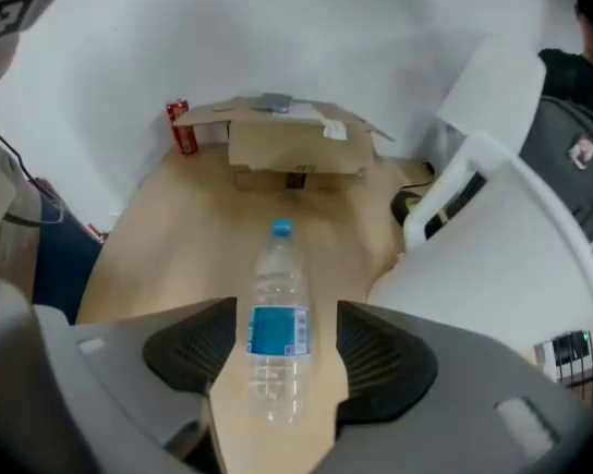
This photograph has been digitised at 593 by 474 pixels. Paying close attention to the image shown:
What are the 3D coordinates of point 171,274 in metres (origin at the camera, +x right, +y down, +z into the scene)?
(-0.168, 0.054, 0.188)

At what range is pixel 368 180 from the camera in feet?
1.207

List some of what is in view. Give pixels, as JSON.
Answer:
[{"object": "bottle", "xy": [279, 321]}]

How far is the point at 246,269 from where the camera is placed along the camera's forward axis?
209 millimetres

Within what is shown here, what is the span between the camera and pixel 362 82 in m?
0.318

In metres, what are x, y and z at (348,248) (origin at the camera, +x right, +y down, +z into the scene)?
(0.080, 0.019, 0.250)

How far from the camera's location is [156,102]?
260mm

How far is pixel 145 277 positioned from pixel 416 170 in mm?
730

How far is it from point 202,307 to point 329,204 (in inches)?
10.71

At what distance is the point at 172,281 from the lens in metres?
0.182

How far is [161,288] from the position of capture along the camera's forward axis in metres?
0.174

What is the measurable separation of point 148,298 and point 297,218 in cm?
24.8

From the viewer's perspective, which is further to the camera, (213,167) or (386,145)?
(386,145)

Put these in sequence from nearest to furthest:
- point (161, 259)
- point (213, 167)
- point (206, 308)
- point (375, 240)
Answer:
1. point (206, 308)
2. point (161, 259)
3. point (375, 240)
4. point (213, 167)

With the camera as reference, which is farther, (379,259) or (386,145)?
(386,145)

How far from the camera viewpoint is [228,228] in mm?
241

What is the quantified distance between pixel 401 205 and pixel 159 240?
1.429 ft

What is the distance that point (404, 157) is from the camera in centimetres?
50.6
